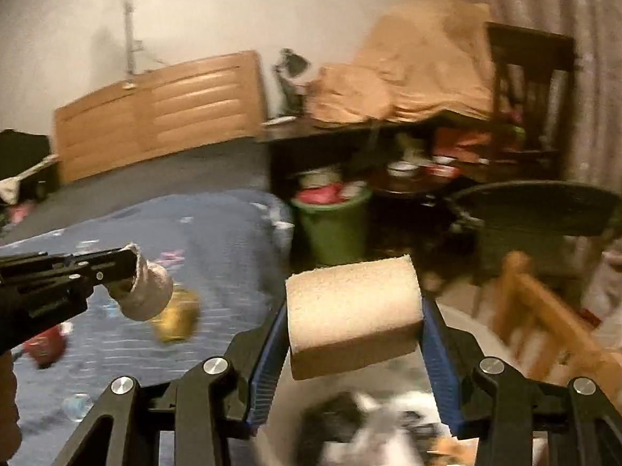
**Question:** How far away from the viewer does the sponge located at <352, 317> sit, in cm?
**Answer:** 10.9 centimetres from the camera.

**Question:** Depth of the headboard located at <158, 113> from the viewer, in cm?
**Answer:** Roughly 164.6 centimetres from the viewpoint.

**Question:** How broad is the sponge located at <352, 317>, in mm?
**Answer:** About 48 millimetres.

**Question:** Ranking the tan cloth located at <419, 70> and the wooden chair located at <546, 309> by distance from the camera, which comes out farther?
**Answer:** The tan cloth sits farther back.

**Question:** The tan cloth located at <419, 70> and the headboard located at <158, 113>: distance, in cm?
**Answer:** It comes to 151.0 centimetres.

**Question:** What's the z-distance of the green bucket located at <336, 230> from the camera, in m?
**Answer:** Depth: 1.381 metres.

